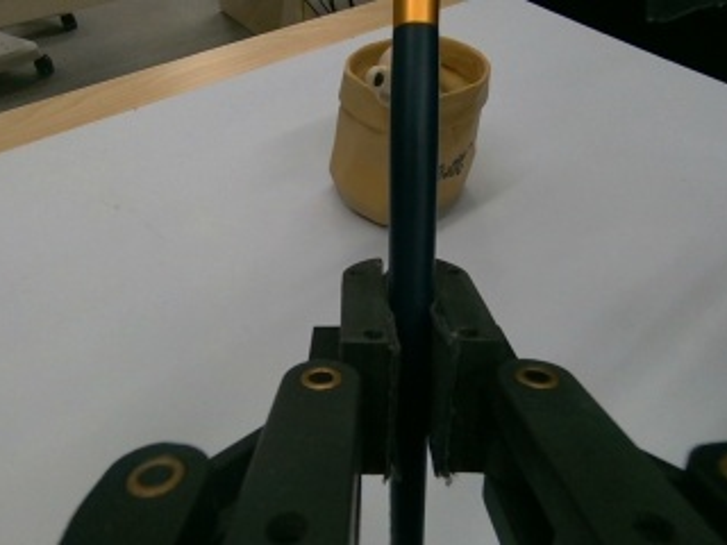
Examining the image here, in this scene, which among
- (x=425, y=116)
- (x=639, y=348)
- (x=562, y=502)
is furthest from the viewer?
(x=639, y=348)

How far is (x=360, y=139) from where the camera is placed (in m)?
0.252

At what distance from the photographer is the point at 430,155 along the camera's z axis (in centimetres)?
7.3

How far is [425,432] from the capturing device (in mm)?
81

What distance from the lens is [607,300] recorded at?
25.1 cm

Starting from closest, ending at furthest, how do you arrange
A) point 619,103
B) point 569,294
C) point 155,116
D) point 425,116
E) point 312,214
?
point 425,116 < point 569,294 < point 312,214 < point 155,116 < point 619,103

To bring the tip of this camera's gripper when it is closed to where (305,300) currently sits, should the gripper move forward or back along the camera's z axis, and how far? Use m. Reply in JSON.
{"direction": "forward", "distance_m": 0.132}

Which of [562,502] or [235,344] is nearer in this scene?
[562,502]

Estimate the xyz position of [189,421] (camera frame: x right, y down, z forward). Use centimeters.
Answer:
(-7.2, 6.2, 20.2)

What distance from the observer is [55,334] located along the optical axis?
0.228 m

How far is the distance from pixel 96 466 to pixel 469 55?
0.262m

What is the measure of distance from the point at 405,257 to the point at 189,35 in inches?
79.24

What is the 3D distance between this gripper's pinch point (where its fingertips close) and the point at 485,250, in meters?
0.170

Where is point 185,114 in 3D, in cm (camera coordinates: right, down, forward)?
(-12.9, -11.4, 35.1)

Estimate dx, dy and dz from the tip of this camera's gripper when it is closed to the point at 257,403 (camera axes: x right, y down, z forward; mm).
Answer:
(-52, 48, 95)

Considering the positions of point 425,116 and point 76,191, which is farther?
point 76,191

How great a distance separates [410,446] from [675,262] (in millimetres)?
248

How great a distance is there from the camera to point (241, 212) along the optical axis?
0.286m

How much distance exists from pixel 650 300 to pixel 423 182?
0.226m

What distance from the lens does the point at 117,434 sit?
0.648 feet

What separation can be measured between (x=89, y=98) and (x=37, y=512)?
33.7cm

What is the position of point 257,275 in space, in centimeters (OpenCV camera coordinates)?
(-5.5, 0.2, 25.5)

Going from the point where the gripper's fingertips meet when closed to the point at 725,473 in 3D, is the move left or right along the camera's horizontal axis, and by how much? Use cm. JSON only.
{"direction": "right", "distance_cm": 3.2}

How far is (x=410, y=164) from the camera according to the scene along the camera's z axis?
7.3 centimetres

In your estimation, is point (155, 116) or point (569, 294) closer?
point (569, 294)

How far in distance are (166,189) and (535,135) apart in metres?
0.248

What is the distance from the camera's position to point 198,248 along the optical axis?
266mm
